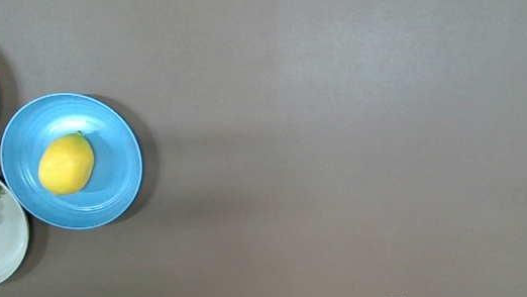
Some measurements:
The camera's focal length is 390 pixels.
**Question:** Disregarding distance from the camera, which is smaller: the blue plate located at (x=51, y=116) or the lemon?
**Answer:** The lemon.

**Question:** To get to the blue plate located at (x=51, y=116), what vertical direction in the photo does the lemon need to move in?
**Answer:** Up.

**Question:** In which direction, left or right, would the lemon need to slide to be horizontally centred in this wrist-camera image?
**Answer:** Right.

**Question:** Which way must the blue plate located at (x=51, y=116) move to be centred horizontally in the photo, right or left?
**Answer:** Right.

